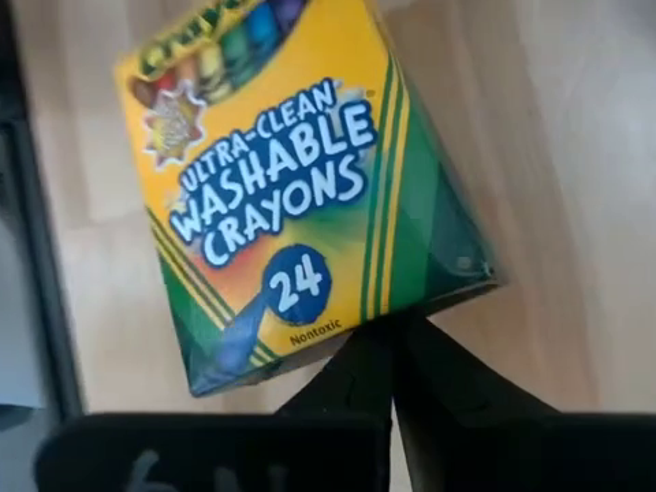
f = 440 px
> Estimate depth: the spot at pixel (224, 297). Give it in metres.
About 0.10 metres.
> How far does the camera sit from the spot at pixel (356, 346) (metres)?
About 0.08 metres.
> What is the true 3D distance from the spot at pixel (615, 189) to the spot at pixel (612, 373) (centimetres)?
About 5 centimetres.
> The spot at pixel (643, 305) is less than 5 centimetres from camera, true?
No.
